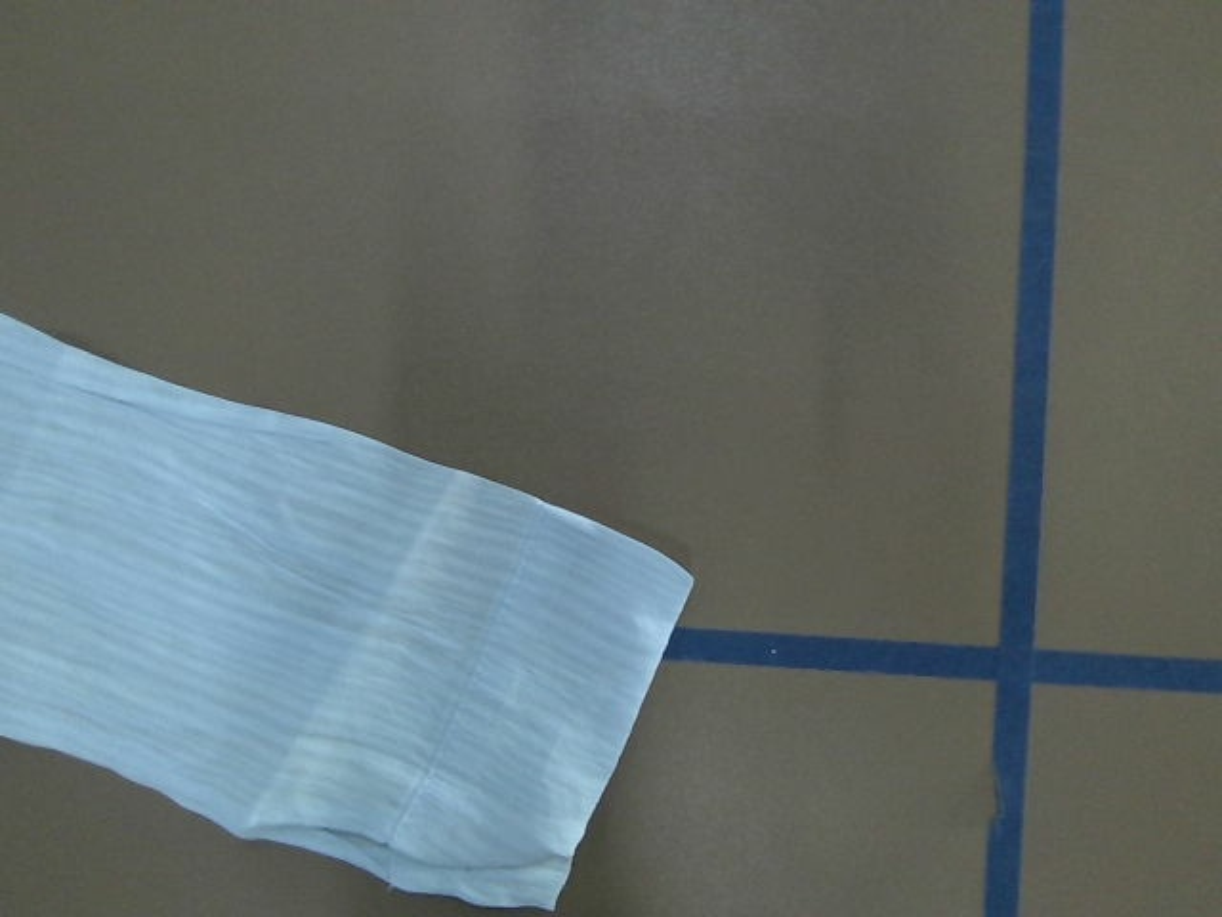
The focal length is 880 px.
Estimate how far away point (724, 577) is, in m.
0.264
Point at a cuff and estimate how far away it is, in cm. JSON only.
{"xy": [480, 747], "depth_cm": 26.2}
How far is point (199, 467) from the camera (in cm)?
26.8
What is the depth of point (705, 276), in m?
0.264
